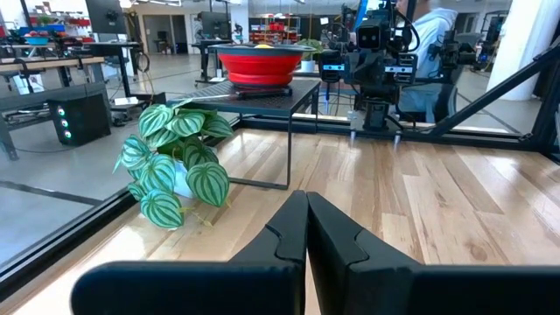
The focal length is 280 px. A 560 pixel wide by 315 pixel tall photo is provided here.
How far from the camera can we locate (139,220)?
0.395m

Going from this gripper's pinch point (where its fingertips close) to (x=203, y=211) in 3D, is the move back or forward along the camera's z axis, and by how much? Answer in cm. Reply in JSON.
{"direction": "forward", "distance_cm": 31.0}

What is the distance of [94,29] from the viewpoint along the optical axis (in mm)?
3986

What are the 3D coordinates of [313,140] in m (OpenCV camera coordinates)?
(0.079, -0.049, 0.711)

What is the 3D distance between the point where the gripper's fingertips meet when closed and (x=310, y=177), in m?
0.418

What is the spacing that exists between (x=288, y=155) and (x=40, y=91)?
407.9cm

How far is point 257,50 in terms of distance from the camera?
52.8 cm

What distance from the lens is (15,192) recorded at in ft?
7.480

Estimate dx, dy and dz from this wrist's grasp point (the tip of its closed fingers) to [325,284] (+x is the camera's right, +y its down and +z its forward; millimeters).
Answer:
(2, 15, -32)

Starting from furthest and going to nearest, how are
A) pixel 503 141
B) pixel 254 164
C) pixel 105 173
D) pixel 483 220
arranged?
pixel 105 173
pixel 503 141
pixel 254 164
pixel 483 220

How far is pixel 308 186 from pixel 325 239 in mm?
416

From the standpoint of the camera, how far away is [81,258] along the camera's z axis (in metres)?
0.327

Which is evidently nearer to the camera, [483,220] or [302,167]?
[483,220]

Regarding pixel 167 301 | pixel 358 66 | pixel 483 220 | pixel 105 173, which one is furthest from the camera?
pixel 105 173

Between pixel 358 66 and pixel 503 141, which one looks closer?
pixel 358 66

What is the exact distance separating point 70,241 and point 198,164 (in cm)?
17.8

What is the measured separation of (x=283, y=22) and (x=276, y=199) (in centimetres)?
471.8

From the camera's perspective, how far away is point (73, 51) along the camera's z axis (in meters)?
3.600

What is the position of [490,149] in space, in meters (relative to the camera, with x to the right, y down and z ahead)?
(0.491, -0.026, 0.661)

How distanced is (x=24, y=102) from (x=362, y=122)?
3.863 m

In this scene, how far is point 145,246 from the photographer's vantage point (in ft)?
1.137

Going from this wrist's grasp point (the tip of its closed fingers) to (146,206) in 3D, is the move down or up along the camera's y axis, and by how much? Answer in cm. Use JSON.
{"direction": "down", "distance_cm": 4.0}

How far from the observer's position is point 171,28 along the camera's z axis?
490.9 cm

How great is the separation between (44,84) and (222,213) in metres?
4.322

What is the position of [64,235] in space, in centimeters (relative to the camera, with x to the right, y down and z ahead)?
(-26.1, 9.1, 33.7)

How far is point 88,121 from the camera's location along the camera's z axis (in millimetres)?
3404
